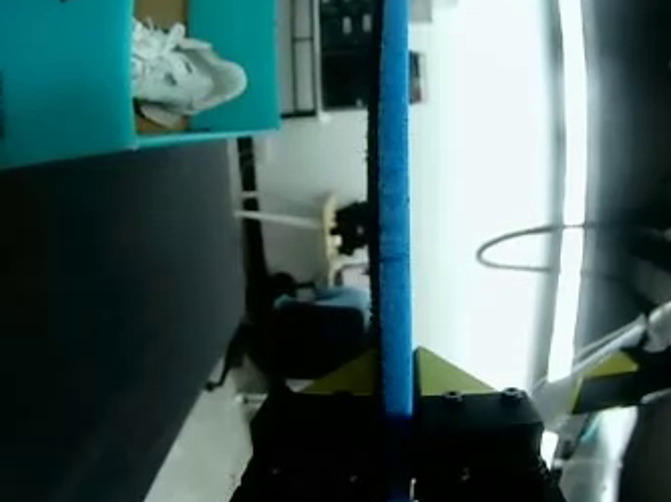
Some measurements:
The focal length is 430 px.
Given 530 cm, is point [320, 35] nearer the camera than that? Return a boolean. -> True
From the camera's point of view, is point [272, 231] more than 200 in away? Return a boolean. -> False
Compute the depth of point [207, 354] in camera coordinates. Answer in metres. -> Point [207, 354] sits 0.687 m from the camera.
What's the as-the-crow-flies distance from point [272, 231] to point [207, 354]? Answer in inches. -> The estimated distance from point [207, 354] to point [272, 231] is 105.2 in.
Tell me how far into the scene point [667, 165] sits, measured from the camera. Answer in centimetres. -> Point [667, 165] is at a depth of 238.7 cm.
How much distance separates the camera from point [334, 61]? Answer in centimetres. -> Point [334, 61] has a depth from the camera of 247.3 cm.
